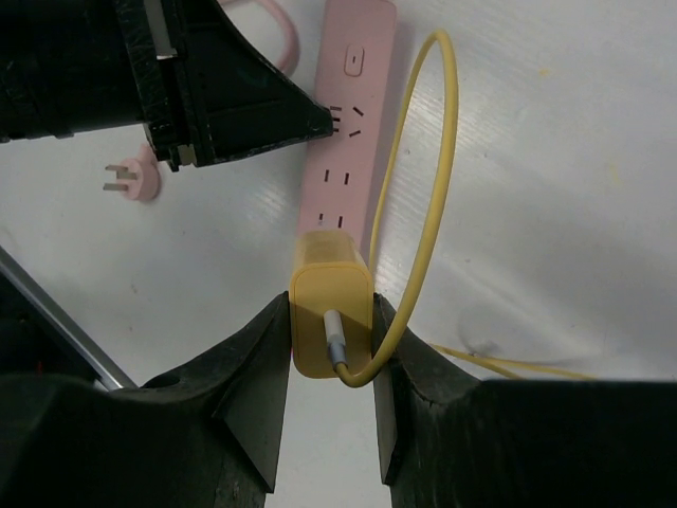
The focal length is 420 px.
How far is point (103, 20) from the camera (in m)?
0.167
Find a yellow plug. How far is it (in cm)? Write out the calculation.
Location: (332, 277)
Edge pixels: (290, 303), (372, 303)
Size in the image = 372 - 290 = 82 px
True size ≈ 2.7 cm
Depth = focal length · true size / size in the image = 420 · 2.7 / 82 = 13.8 cm
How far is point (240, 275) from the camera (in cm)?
34.0
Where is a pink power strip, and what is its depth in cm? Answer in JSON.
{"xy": [358, 36], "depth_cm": 25.0}
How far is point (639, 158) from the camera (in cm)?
22.7
